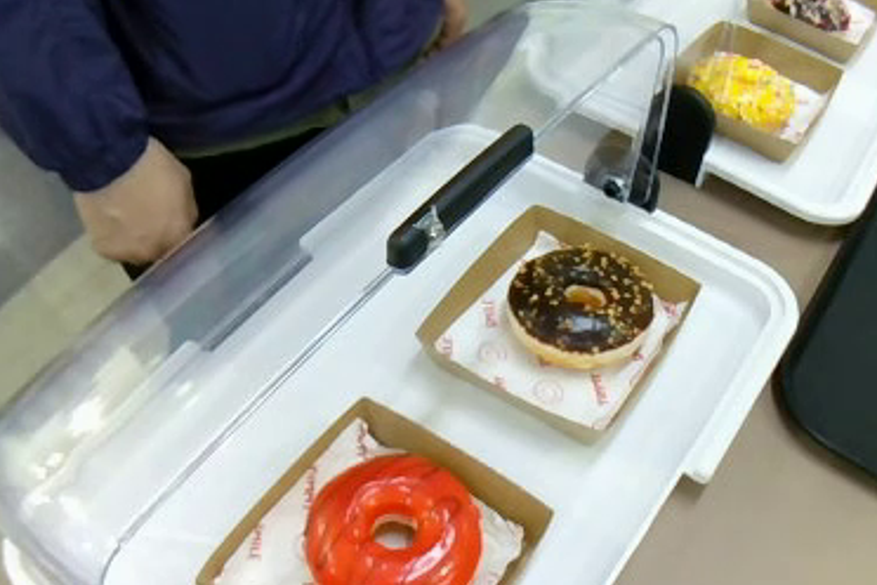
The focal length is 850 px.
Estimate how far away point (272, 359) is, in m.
0.318
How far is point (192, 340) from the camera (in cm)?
31.6
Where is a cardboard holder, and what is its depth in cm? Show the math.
Position in the image: (675, 288)
Opposite edges: (467, 271), (657, 370)
Span in the image = √((657 - 467)² + (370 - 271)²) = 214 px
Real span ≈ 13.7 cm
Distance = focal length × real span / span in the image = 850 × 13.7 / 214 = 54.4 cm
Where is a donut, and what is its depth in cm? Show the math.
Position in the image: (380, 583)
Opposite edges: (316, 580), (472, 501)
Span in the image = √((472 - 316)² + (580 - 501)²) = 175 px
Real span ≈ 8.9 cm
Distance = focal length × real span / span in the image = 850 × 8.9 / 175 = 43.2 cm
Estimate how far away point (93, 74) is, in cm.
52.1
